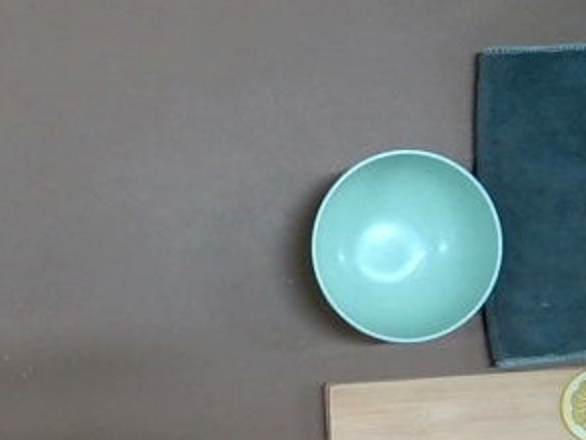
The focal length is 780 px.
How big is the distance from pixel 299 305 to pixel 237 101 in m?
0.161

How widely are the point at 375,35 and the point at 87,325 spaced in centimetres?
30.8

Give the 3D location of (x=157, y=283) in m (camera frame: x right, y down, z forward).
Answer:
(-0.103, 0.047, 0.574)

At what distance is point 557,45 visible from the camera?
630 millimetres

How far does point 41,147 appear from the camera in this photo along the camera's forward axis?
0.567 m

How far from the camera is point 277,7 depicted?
23.71 inches

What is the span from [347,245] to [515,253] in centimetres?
13.0

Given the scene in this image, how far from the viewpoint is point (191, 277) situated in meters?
0.579

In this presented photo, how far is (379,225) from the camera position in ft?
1.945

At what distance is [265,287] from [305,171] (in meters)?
0.093

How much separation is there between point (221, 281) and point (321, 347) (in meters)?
0.091

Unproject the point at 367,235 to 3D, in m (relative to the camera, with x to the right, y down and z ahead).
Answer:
(0.053, 0.012, 0.591)

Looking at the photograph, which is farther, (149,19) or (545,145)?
(545,145)

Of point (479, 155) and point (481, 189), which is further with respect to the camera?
point (479, 155)

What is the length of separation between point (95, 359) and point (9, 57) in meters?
0.236

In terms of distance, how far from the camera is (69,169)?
56.9 centimetres

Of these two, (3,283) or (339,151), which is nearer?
(3,283)

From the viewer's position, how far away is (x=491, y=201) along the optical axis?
2.016 ft

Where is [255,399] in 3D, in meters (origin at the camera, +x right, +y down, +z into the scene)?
(-0.029, 0.136, 0.581)

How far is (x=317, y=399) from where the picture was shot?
588mm

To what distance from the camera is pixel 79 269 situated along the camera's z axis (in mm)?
565
